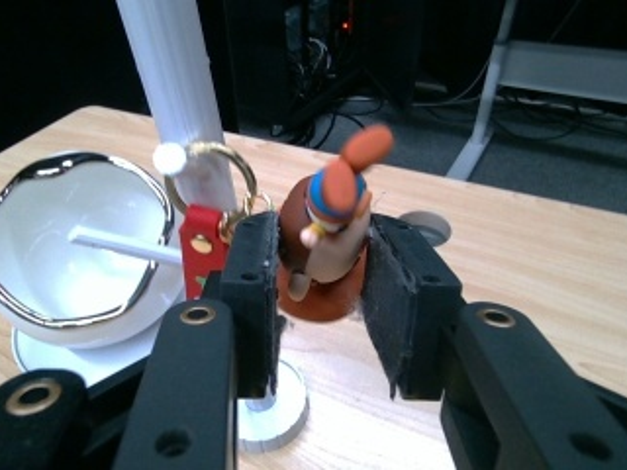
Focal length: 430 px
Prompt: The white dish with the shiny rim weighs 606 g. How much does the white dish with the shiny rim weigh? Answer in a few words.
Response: 606 g

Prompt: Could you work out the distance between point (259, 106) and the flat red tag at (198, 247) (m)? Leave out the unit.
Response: 1.67

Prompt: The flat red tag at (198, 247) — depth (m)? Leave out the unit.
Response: 0.13

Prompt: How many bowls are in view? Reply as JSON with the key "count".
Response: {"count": 1}

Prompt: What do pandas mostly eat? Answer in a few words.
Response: Mostly bamboo

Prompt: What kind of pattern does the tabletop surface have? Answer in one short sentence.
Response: The tabletop has a light wood-grain pattern.

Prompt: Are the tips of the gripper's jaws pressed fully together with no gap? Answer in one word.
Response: No

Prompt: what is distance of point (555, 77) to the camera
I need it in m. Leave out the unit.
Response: 1.39

